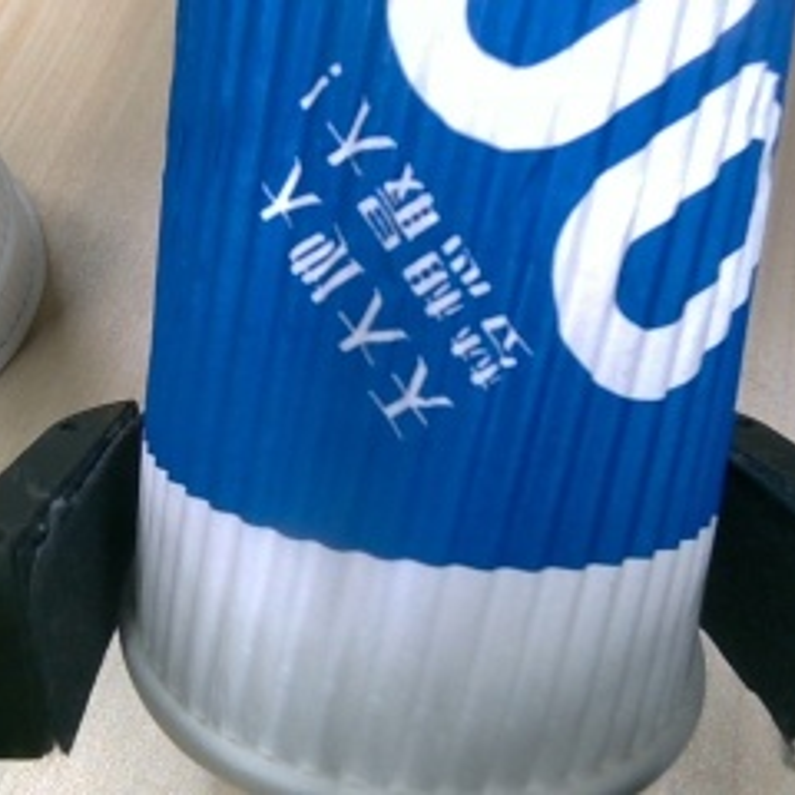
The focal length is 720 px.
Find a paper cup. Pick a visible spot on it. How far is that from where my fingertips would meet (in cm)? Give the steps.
Where the fingertips would meet: at (389, 445), depth ≈ 11.4 cm
Paper cup: at (472, 173), depth ≈ 5.3 cm
Ahead = object depth - fingertip depth = 5.3 - 11.4 = -6.1 cm
Right of the fingertips ≈ 0.1 cm
Down from the fingertips ≈ -2.4 cm
Distance = √(ahead² + right² + down²) = √((-6.1)² + 0.1² + (-2.4)²) = 6.6 cm
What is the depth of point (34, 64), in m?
0.191
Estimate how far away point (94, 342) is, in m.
0.164
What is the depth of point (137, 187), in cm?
17.8
